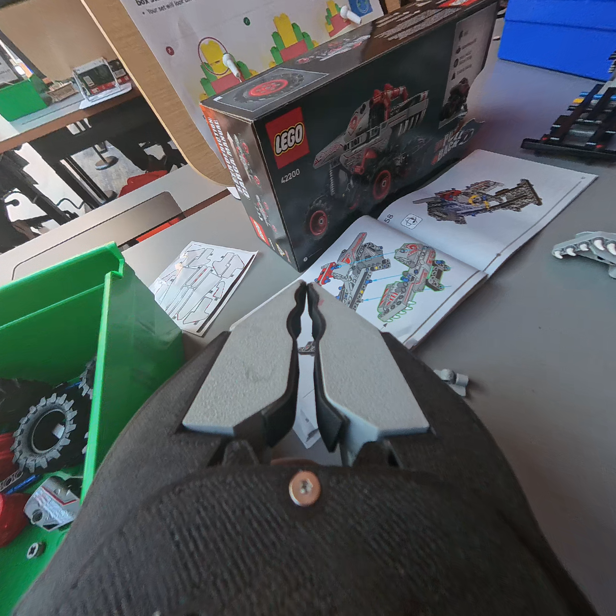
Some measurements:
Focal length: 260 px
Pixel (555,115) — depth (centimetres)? approximately 34.7 centimetres
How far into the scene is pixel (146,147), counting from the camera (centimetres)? approximately 189.2 centimetres
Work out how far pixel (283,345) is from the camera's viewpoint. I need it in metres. approximately 0.090 metres
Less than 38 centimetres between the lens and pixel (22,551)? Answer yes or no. yes
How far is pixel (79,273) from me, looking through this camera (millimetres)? approximately 188 millimetres
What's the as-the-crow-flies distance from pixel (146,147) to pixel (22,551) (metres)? approximately 2.395 metres
